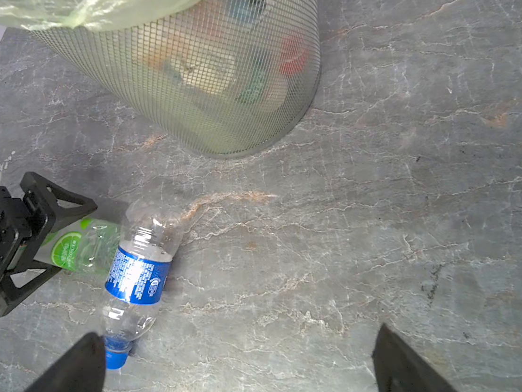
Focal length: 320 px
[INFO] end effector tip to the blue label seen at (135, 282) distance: 24.0 centimeters
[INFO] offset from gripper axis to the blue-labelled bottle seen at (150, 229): 8.5 centimeters to the left, 10.6 centimeters down
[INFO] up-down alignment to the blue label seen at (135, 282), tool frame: 14.2 centimeters down
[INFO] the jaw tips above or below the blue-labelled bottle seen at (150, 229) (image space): below
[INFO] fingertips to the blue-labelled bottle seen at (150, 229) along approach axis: 19.8 centimeters
